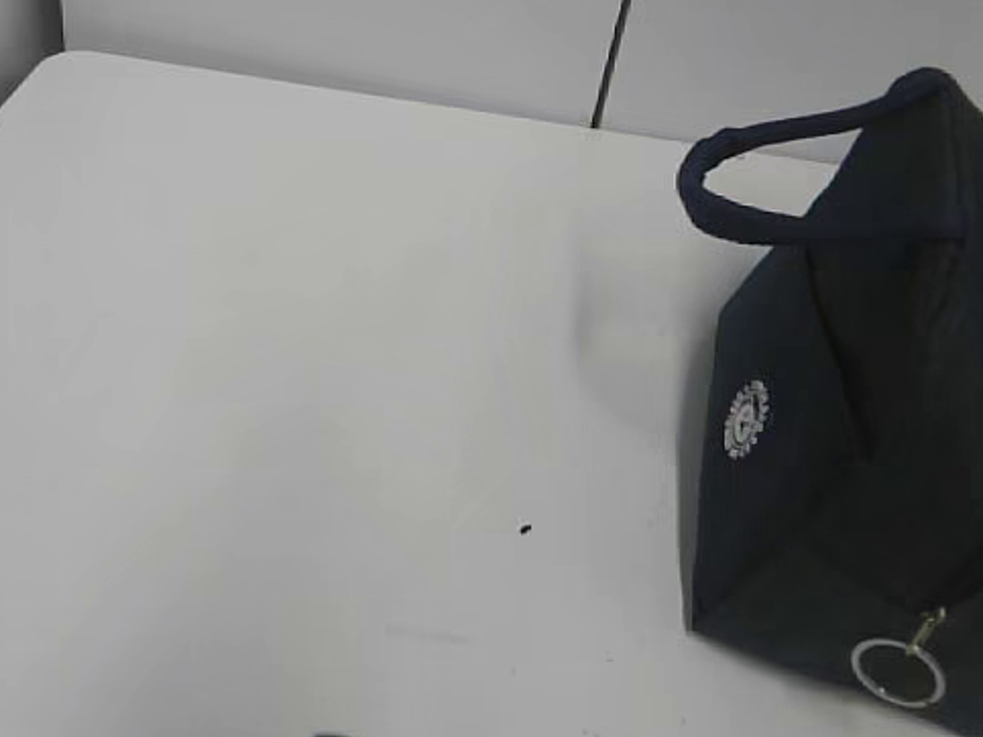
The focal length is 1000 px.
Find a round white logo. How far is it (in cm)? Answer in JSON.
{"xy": [749, 410], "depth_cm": 39.5}
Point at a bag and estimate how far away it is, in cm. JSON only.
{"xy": [900, 485], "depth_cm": 30.6}
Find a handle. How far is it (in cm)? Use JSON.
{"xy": [727, 220], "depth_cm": 36.8}
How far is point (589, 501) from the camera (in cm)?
40.9
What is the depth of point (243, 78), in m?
0.576
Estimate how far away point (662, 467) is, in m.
0.423
